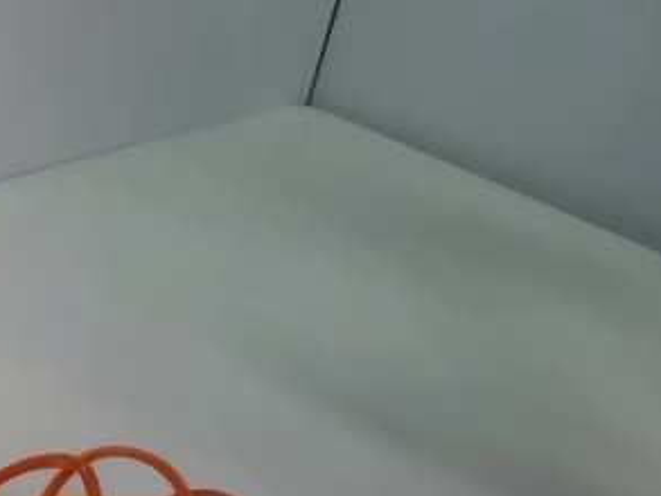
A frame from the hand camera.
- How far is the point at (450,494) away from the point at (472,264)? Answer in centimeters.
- 24.8 centimeters
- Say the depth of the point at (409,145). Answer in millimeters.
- 955 millimeters
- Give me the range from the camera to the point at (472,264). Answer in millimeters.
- 766 millimeters
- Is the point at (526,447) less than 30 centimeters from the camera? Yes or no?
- no
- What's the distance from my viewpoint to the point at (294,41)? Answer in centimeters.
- 90.9 centimeters
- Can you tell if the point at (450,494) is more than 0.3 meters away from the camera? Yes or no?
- yes
